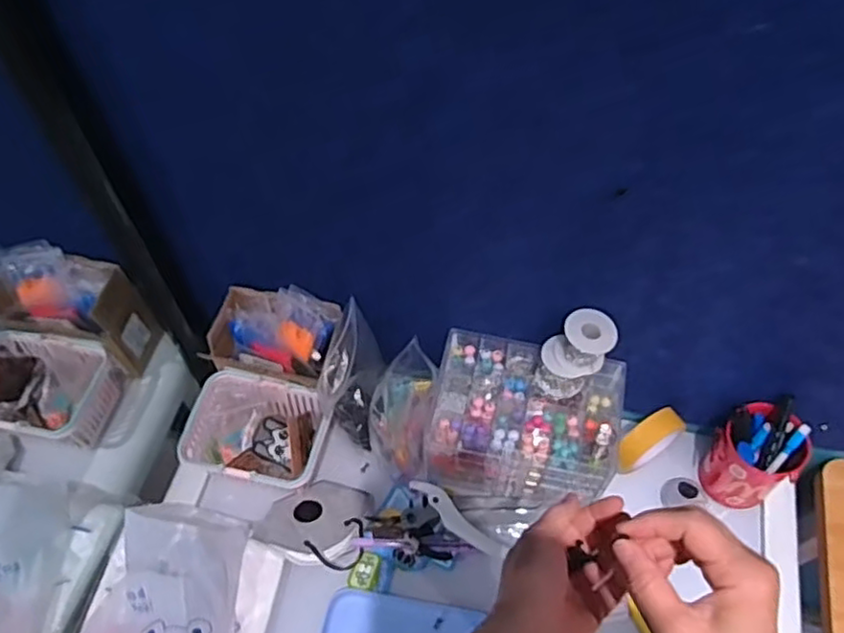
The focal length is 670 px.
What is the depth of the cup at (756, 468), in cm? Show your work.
Edges: (703, 457), (810, 457)
Physical size ~ 13.1 cm
Apparent size = 810 - 703 = 107 px
Depth = focal length * physical size / apparent size = 670 * 13.1 / 107 = 82.0 cm
